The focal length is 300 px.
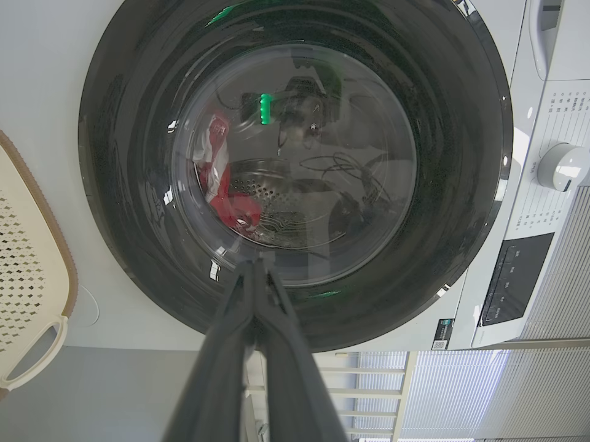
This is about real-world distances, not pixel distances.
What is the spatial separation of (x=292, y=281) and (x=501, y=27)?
37.1 centimetres

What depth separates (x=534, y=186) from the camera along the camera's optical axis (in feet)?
1.31

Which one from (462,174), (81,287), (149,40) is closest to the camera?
(149,40)

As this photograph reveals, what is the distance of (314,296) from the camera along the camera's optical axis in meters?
0.40

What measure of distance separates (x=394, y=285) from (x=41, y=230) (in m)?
0.46

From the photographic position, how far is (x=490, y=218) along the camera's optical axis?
338 mm

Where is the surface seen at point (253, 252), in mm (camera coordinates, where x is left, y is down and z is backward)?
(61, 48, -439)

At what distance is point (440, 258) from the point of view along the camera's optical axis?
0.36 m

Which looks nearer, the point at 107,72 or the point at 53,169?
the point at 107,72

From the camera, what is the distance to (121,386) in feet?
2.33

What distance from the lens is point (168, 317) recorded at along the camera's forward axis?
453 millimetres

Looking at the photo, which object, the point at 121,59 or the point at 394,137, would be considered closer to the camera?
the point at 121,59

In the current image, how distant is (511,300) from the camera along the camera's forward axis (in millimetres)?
480

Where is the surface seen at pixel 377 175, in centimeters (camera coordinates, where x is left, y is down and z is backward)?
(-10.0, -5.6, -38.0)

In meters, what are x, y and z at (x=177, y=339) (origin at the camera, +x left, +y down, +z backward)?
(0.192, 0.195, -0.474)

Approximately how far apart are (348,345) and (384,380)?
1.30 m

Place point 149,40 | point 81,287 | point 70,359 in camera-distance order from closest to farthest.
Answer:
point 149,40, point 81,287, point 70,359

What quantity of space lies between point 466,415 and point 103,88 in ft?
7.71

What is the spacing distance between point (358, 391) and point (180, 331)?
1303 millimetres

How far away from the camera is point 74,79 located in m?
0.30

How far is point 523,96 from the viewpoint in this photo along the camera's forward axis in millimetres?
349

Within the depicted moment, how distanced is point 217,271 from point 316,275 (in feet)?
0.45

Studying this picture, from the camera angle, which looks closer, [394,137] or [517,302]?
[394,137]
